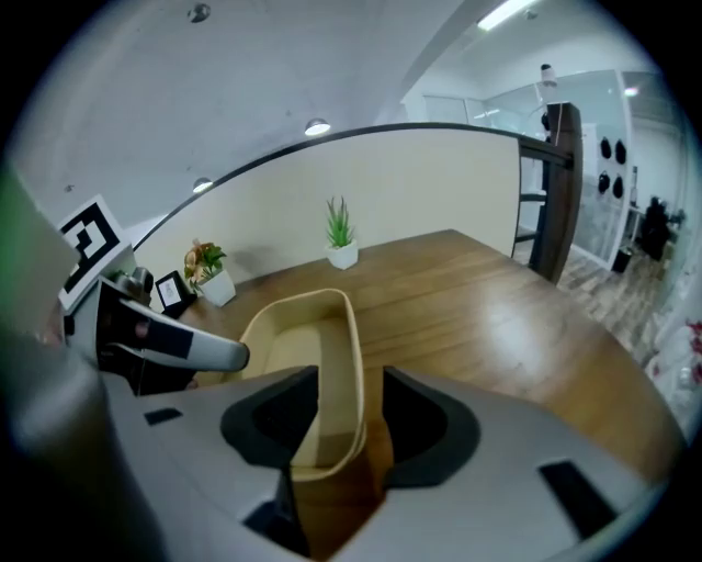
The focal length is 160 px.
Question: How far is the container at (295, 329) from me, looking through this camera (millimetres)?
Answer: 210 mm

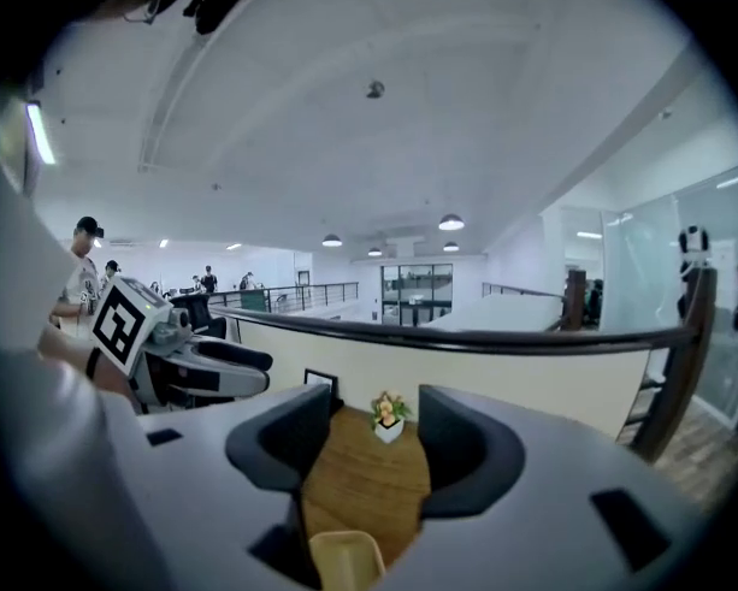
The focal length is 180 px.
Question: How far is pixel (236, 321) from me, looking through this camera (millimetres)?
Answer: 916 mm

